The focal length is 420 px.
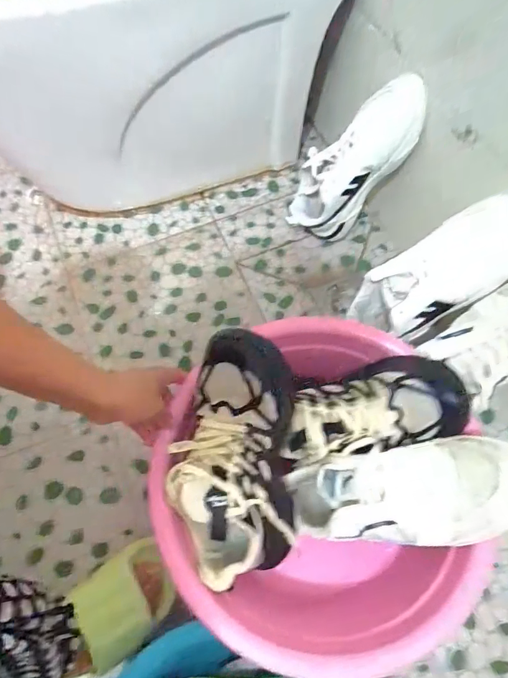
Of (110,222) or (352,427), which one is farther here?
(110,222)

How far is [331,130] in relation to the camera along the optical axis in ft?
3.049

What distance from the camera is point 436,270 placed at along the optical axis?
22.51 inches

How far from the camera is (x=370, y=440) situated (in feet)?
1.676

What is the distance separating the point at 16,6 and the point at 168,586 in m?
0.733

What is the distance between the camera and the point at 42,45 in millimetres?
549

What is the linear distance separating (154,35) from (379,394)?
1.768 feet

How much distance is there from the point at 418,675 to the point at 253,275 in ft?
2.113

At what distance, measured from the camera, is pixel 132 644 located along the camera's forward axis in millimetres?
516

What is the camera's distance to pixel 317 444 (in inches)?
20.16

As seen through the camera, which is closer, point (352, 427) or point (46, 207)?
point (352, 427)

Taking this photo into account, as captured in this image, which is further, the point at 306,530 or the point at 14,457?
the point at 14,457

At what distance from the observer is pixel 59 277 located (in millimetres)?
804

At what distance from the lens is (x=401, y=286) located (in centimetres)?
59.4

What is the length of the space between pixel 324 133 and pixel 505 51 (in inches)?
13.84

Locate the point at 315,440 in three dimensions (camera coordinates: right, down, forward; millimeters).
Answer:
(75, 123, 514)

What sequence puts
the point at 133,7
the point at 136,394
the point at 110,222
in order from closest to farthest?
the point at 136,394
the point at 133,7
the point at 110,222

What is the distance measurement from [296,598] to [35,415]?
477 mm

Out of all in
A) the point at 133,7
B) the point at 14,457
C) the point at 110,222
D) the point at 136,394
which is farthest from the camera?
the point at 110,222

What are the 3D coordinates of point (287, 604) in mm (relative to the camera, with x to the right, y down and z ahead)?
(42, 330, 527)

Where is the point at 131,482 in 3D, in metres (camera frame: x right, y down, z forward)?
(-0.185, 0.217, 0.640)

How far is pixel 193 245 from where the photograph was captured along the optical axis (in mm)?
825

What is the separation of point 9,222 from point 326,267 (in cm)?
64.3
